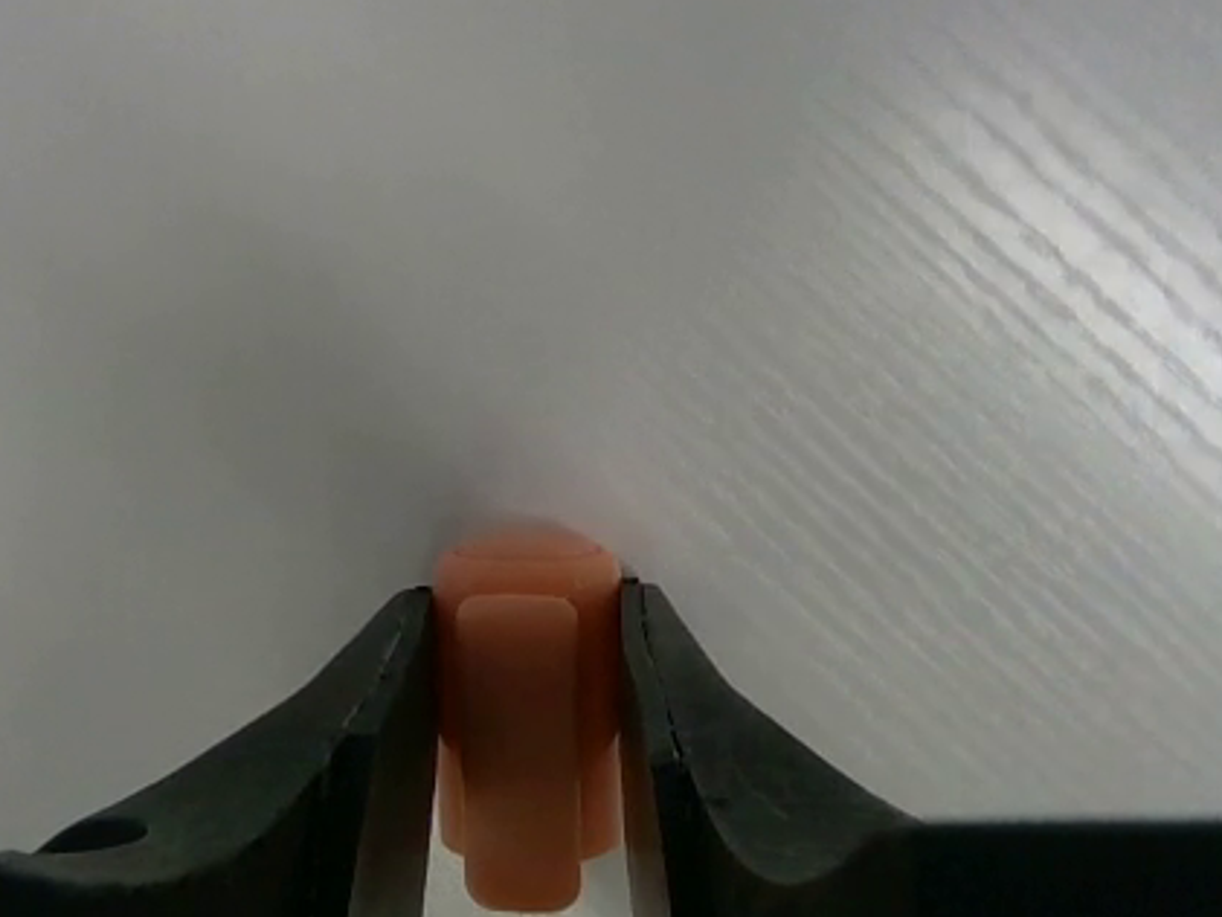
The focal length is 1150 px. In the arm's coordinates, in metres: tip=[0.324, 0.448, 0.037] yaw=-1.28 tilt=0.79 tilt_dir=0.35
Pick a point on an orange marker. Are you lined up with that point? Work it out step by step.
Orange marker: pixel (529, 674)
Spot straight below the gripper: (531, 615)
Offset right in the picture ≈ 0.003 m
Offset up in the picture ≈ -0.002 m
Picture right, in the arm's axes = (cos(yaw), sin(yaw)) = (cos(-1.28), sin(-1.28)) = (0.287, -0.958)
Picture up, in the arm's axes = (-sin(yaw), cos(yaw)) = (0.958, 0.287)
Move = offset right × picture right + offset up × picture up = 0.003 × (0.287, -0.958) + (-0.002) × (0.958, 0.287) = (-0.001, -0.003) m
Goal = tip + move = (0.324, 0.448) + (-0.001, -0.003) = (0.323, 0.445) m
Length of the move = √((-0.001)² + (-0.003)²) = 0.003 m
Lined up (within 0.02 m)? 0.003 < 0.02, so yes
